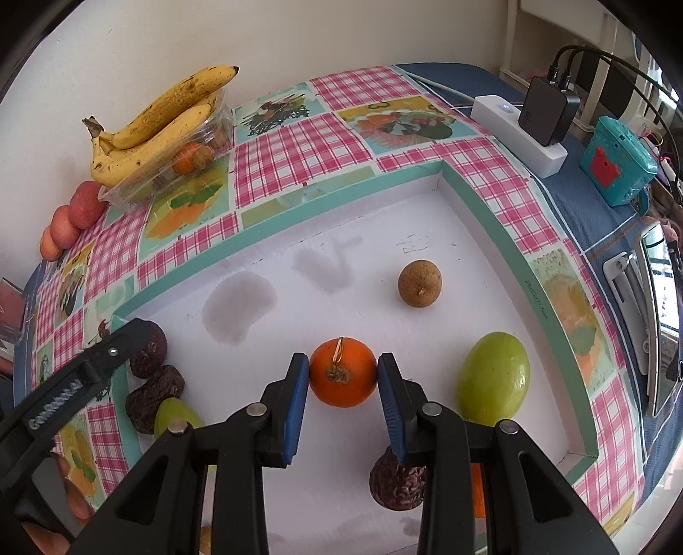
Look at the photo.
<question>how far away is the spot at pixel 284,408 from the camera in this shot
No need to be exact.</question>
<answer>I'd estimate 3 in.</answer>
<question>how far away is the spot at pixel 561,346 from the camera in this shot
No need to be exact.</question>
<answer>I'd estimate 4 in.</answer>
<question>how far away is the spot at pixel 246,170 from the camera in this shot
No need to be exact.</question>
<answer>I'd estimate 9 in.</answer>
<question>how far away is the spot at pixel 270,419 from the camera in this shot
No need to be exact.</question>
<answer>I'd estimate 3 in.</answer>
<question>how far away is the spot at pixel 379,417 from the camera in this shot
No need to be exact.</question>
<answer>I'd estimate 5 in.</answer>
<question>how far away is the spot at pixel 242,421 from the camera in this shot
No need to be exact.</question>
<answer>I'd estimate 3 in.</answer>
